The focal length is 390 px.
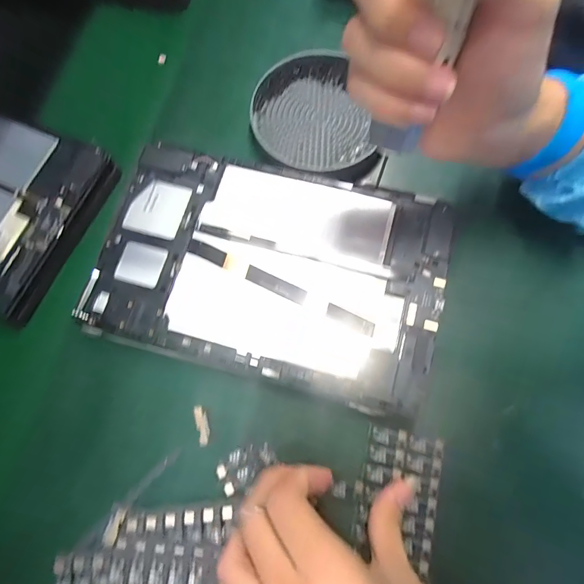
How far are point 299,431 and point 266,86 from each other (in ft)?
0.930

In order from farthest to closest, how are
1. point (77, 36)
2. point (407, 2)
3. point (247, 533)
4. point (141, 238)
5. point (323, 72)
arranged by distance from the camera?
1. point (77, 36)
2. point (323, 72)
3. point (141, 238)
4. point (247, 533)
5. point (407, 2)

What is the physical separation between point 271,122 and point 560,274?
262 mm

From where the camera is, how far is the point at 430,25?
0.516ft

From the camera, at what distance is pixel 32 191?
1.024 ft

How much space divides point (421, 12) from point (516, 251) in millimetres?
217

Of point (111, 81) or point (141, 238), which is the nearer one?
point (141, 238)

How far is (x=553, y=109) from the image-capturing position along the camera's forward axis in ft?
0.672

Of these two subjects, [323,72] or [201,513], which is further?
[323,72]

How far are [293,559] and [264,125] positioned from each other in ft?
1.003

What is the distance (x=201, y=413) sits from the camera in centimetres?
27.6

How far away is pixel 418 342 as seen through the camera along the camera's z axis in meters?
0.261

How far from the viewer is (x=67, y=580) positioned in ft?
0.805

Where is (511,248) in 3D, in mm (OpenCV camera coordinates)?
(175, -35, 315)

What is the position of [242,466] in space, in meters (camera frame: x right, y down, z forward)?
(-0.033, 0.118, 0.265)

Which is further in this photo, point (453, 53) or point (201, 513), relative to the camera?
point (201, 513)

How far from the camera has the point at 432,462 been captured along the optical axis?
0.855ft

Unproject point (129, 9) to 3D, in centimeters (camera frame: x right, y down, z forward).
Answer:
(-16.6, -28.9, 40.4)

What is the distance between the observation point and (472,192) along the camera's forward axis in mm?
308

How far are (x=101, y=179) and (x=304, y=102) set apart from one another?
0.182 metres

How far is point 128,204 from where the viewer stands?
0.302 metres

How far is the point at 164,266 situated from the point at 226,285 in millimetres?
47

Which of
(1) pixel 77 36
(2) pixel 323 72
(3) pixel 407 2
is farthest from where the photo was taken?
(1) pixel 77 36
